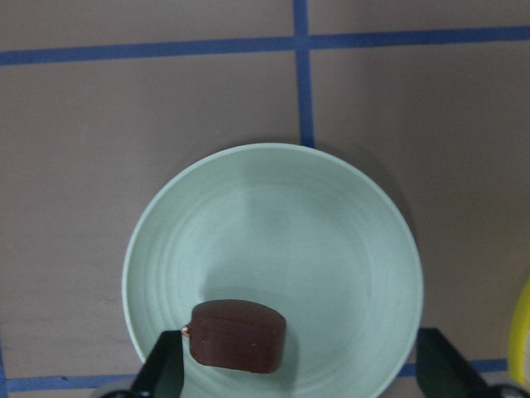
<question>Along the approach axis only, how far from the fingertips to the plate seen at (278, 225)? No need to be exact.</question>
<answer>0.12 m</answer>
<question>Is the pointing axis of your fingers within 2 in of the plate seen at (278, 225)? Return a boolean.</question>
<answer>true</answer>
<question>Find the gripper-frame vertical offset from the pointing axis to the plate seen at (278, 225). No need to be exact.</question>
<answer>up 0.03 m</answer>
